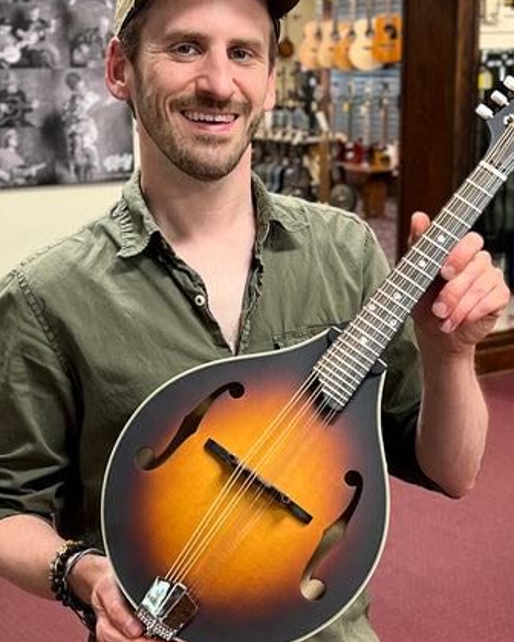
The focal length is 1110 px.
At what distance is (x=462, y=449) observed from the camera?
49.5 inches

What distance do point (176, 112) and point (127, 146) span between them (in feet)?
11.7

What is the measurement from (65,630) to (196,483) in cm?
235

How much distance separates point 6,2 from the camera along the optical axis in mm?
4258

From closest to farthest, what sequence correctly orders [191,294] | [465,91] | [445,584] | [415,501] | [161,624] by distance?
[161,624], [191,294], [445,584], [415,501], [465,91]

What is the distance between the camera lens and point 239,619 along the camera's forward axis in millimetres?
1107

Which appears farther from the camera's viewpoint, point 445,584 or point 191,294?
point 445,584

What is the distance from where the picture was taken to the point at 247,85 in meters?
1.20

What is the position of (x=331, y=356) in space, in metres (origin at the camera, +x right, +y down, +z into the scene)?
(0.08, 0.04, 1.18)

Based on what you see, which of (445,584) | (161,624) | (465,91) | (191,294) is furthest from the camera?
(465,91)

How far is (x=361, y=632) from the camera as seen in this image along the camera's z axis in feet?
4.41

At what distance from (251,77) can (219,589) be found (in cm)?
54

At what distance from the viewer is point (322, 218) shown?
4.56ft

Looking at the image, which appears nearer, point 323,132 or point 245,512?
point 245,512

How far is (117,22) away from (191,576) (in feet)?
2.00

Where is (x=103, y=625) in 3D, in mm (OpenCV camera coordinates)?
(-147, 292, 1066)

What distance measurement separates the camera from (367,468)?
3.86ft

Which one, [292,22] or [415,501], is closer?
[415,501]

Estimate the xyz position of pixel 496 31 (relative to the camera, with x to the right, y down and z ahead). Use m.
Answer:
(1.25, -1.51, 5.83)

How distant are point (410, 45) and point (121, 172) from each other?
2.03 meters

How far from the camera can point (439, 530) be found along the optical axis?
4041mm

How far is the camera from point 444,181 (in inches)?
229

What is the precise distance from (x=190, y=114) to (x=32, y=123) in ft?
11.1
